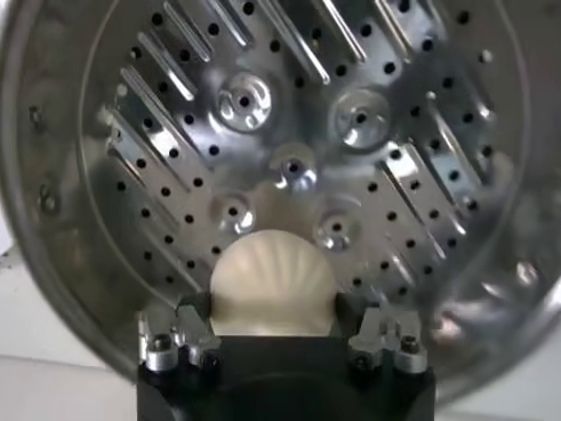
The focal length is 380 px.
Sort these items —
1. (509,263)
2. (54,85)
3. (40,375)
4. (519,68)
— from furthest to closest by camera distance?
(40,375) > (509,263) > (519,68) > (54,85)

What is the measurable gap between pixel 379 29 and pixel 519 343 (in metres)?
0.19

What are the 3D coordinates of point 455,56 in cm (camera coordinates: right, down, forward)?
(9.7, -8.6, 21.5)

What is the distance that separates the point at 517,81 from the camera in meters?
0.21

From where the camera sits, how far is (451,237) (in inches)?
10.06

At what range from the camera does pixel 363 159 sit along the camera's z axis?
0.779 feet

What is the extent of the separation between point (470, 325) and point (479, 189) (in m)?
0.09

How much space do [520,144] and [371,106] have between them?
0.293 feet

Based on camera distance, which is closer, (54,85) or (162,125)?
(54,85)

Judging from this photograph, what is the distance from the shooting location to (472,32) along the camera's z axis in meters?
0.21

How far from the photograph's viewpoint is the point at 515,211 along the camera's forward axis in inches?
9.35

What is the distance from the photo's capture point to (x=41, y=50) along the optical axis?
0.548 feet

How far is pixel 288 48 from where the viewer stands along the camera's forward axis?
21.4 centimetres

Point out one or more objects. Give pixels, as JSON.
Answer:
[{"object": "bun", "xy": [274, 280]}]

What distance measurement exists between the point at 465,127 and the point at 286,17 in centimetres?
12.3

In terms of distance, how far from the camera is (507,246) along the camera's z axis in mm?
240

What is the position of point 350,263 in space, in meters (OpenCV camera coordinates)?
(0.048, 0.037, 0.264)

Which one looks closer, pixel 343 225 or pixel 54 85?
pixel 54 85
